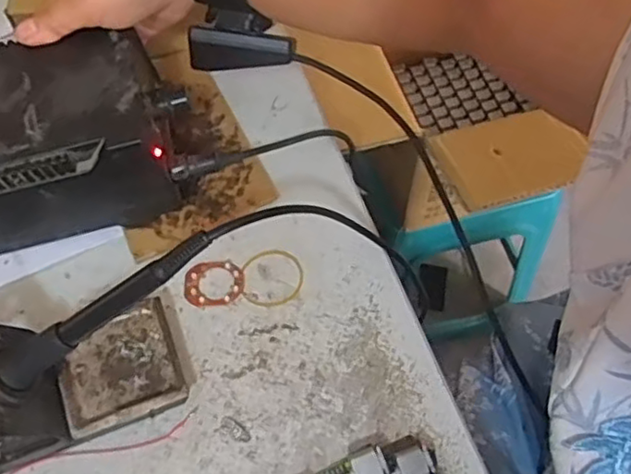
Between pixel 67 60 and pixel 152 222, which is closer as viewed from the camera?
pixel 67 60

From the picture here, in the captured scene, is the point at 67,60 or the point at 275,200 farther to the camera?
the point at 275,200

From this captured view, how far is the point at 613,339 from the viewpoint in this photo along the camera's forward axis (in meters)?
0.231

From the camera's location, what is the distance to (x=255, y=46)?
428mm

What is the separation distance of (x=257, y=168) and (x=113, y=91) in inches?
4.64

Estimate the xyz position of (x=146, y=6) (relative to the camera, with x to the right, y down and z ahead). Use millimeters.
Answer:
(-105, -144, 400)

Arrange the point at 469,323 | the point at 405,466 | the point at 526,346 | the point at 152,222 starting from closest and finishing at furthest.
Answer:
the point at 405,466
the point at 152,222
the point at 526,346
the point at 469,323

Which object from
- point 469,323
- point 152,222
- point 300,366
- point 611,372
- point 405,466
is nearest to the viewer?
point 611,372

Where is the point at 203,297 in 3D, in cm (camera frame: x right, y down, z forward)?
(-7.5, 4.0, 42.5)

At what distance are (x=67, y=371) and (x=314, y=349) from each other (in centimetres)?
15.1

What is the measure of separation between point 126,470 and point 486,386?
286mm

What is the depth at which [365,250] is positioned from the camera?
0.436 m

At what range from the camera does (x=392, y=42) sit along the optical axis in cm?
39.7

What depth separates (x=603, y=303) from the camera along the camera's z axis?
0.807 feet

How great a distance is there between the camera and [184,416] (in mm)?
387

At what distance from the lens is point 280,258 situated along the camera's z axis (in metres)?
0.439

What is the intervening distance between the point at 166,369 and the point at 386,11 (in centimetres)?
25.5

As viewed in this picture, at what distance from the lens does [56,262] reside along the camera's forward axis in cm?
43.6

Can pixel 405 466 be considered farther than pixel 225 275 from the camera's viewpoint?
No

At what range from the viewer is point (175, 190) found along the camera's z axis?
0.435m

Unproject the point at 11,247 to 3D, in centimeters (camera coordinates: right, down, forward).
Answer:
(-20.4, 0.7, 43.3)

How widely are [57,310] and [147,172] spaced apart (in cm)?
11.2
